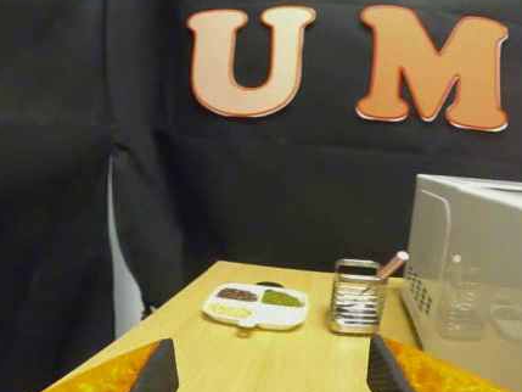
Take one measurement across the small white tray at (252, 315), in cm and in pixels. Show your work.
Real size ≈ 16.2 cm
Edge pixels: (204, 301), (307, 312)
Apparent size = √((307 - 204)² + (312 - 301)²) = 104 px
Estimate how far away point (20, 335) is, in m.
0.658
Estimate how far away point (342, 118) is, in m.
0.898
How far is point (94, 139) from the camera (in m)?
0.914
